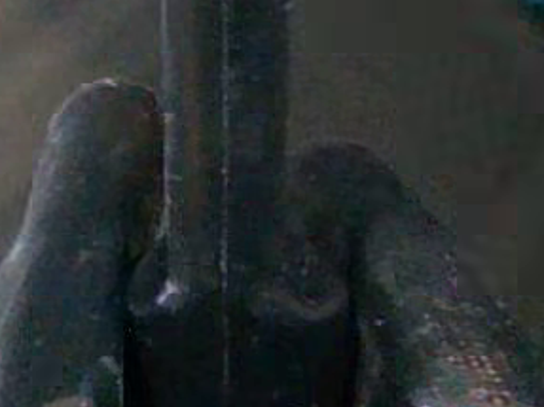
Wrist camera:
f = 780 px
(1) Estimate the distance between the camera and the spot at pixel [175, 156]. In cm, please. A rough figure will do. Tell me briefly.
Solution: Somewhere near 6cm.
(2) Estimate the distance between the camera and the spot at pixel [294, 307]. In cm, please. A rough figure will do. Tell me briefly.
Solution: Somewhere near 7cm.
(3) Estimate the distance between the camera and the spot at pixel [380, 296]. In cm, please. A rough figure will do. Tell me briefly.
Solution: Somewhere near 7cm.
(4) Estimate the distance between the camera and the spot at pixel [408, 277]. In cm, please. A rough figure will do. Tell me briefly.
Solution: Somewhere near 7cm.
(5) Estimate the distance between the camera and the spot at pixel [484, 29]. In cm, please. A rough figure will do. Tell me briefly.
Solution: Somewhere near 89cm.
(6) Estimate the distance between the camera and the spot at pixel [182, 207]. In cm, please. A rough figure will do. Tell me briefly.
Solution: Somewhere near 6cm.
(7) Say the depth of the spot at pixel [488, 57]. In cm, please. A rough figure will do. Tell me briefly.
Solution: Estimated at 89cm.
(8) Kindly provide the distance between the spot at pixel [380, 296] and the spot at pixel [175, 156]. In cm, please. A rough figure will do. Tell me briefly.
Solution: About 2cm.
